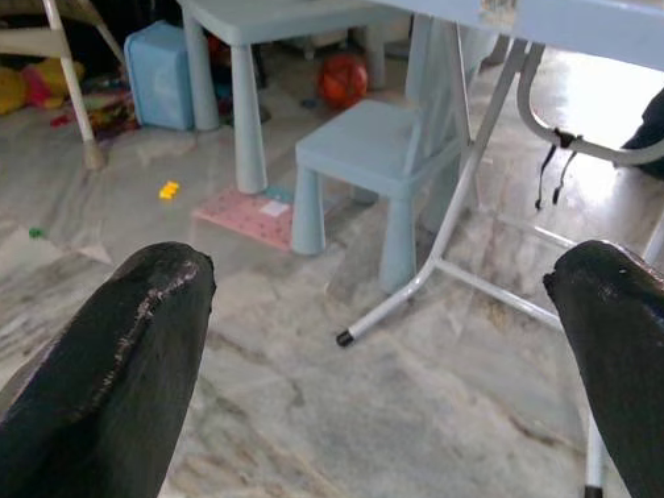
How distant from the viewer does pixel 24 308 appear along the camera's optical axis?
117.2 centimetres

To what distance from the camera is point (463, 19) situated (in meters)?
0.479

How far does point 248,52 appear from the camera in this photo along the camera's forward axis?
4.166 ft

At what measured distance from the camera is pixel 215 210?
4.683 feet

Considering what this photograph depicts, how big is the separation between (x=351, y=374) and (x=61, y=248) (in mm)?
796

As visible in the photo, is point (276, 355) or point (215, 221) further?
point (215, 221)

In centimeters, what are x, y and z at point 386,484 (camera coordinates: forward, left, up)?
(86.9, -8.8, -37.7)

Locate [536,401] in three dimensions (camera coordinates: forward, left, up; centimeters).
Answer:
(96.9, -37.0, -27.5)

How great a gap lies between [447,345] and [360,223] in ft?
1.406

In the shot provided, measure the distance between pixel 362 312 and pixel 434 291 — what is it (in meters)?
0.170

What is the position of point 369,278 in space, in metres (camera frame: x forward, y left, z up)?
(1.218, -0.084, -0.066)

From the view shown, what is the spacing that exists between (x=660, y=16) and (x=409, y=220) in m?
0.709

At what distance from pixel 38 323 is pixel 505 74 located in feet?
3.423

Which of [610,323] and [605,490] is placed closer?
[610,323]

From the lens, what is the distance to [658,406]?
0.233 feet

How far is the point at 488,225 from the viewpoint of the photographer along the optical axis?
4.487 ft

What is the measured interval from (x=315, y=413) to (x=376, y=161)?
0.493 metres

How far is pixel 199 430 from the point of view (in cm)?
94.6

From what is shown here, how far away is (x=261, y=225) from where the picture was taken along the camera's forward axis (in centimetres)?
137.2

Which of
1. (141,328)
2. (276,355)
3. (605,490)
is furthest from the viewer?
(276,355)

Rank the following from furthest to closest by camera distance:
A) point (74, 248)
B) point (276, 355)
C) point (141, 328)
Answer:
point (74, 248), point (276, 355), point (141, 328)

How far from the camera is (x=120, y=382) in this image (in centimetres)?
6.3

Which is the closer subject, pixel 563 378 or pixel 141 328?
pixel 141 328
